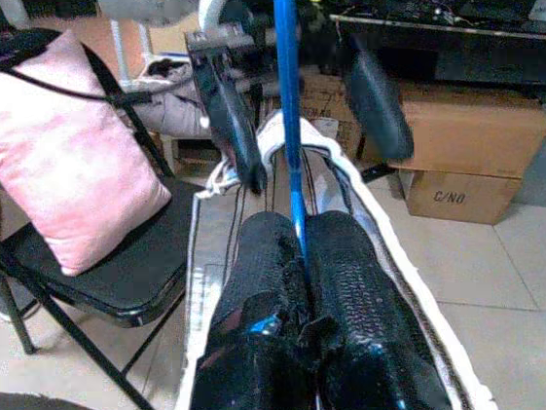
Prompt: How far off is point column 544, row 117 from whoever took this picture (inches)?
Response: 44.7

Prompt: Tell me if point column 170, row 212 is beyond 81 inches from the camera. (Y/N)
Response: N

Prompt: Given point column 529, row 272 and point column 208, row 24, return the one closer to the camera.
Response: point column 208, row 24

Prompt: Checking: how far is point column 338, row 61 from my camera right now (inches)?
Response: 7.2

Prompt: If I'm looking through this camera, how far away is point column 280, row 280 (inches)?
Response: 2.6

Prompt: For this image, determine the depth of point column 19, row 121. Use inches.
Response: 25.5

